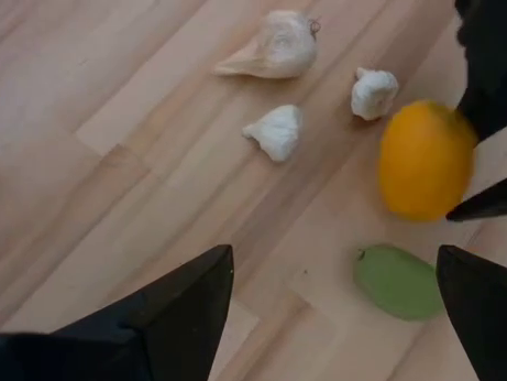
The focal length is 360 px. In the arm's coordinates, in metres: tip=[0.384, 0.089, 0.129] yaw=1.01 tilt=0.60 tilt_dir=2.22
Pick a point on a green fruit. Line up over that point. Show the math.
Green fruit: pixel (394, 276)
Going straight down, the gripper lands at: (277, 271)
Offset right in the image: about 0.065 m
Offset up in the image: about -0.004 m
Image right, in the arm's axes = (cos(yaw), sin(yaw)) = (cos(1.01), sin(1.01)) = (0.532, 0.847)
Image up, in the arm's axes = (-sin(yaw), cos(yaw)) = (-0.847, 0.532)
Move = offset right * image right + offset up * image up = 0.065 * (0.532, 0.847) + (-0.004) * (-0.847, 0.532) = (0.038, 0.053) m
New position = tip + move = (0.384, 0.089) + (0.038, 0.053) = (0.422, 0.142) m
Length of the move = sqrt(0.038^2 + 0.053^2) = 0.065 m
Lined up to begin with (within 0.02 m)? 0.065 >= 0.02, so no
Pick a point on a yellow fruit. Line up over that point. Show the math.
Yellow fruit: pixel (430, 139)
Going straight down, the gripper lands at: (277, 271)
Offset right in the image: about 0.073 m
Offset up in the image: about 0.070 m
Image right, in the arm's axes = (cos(yaw), sin(yaw)) = (cos(1.01), sin(1.01)) = (0.532, 0.847)
Image up, in the arm's axes = (-sin(yaw), cos(yaw)) = (-0.847, 0.532)
Move = offset right * image right + offset up * image up = 0.073 * (0.532, 0.847) + 0.070 * (-0.847, 0.532) = (-0.020, 0.099) m
New position = tip + move = (0.384, 0.089) + (-0.020, 0.099) = (0.364, 0.188) m
Length of the move = sqrt((-0.020)^2 + 0.099^2) = 0.101 m
Lined up to begin with (within 0.02 m)? 0.101 >= 0.02, so no
